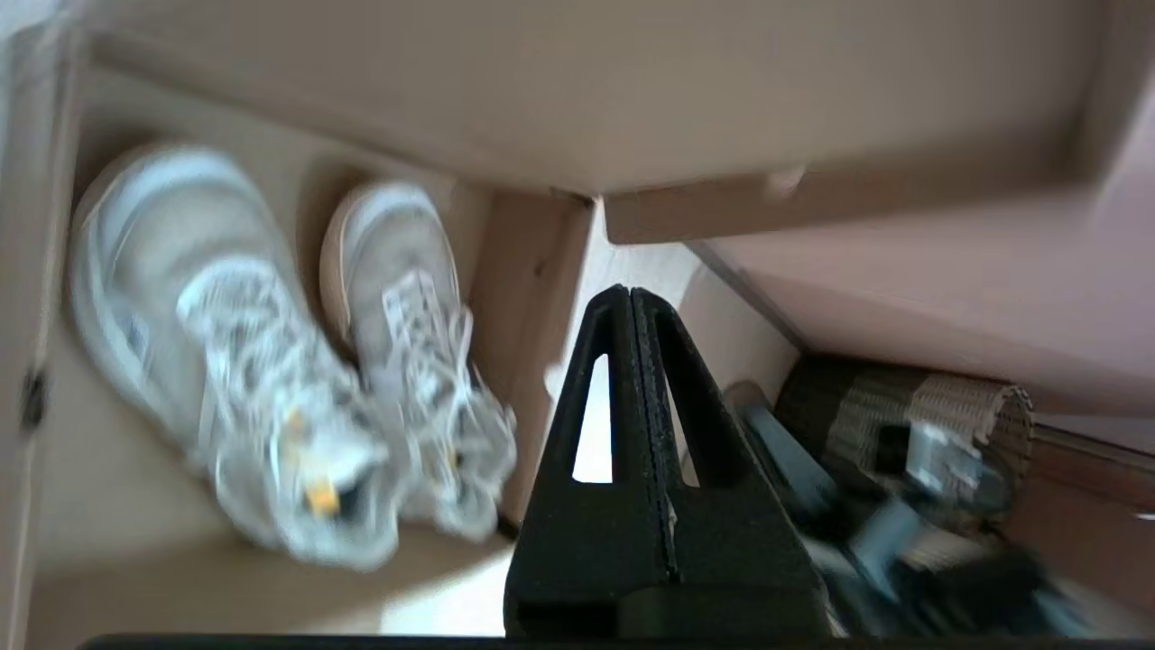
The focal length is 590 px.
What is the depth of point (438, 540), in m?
0.447
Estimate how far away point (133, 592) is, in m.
0.344
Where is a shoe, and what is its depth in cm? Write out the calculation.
Location: (202, 337)
Endpoints: (110, 168), (354, 567)
Apparent span = √((354 - 110)² + (567 - 168)²) = 468 px
Real span ≈ 26.7 cm
Depth = focal length · real span / apparent span = 590 · 26.7 / 468 = 33.7 cm
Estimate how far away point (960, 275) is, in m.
0.548
